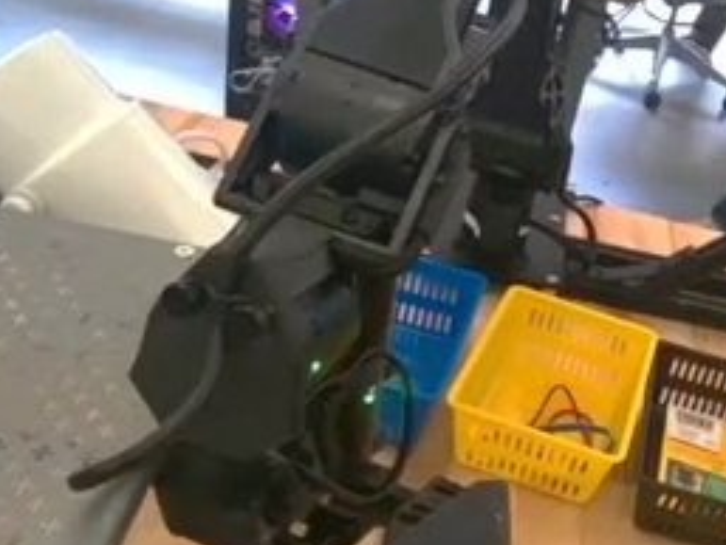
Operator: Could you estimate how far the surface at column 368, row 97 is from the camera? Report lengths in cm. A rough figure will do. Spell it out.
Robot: thirty-seven centimetres
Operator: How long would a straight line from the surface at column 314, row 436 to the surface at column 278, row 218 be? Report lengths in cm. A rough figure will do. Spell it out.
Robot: nine centimetres
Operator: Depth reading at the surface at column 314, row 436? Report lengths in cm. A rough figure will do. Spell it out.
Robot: thirty-nine centimetres
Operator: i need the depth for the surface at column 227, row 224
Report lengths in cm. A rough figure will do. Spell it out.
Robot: sixty-one centimetres
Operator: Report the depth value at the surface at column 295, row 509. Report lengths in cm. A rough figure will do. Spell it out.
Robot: thirty-eight centimetres
